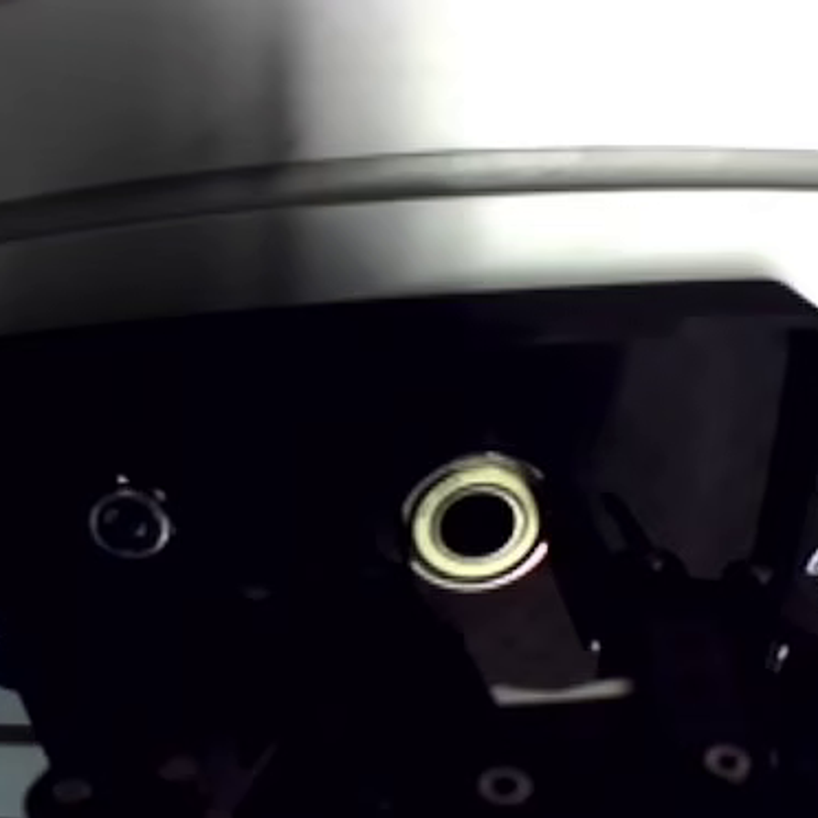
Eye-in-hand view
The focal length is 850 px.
### How wide must the gripper open to fit around the small round socket? Tell me briefly.
Something like 17 mm.

### How far does the small round socket lie from the point of view of this shot? Tell me briefly.
Roughly 181 mm.

### Tell me how far into the scene the bearing sits, measured from the camera. Answer in a sentence.
Its depth is about 178 mm.

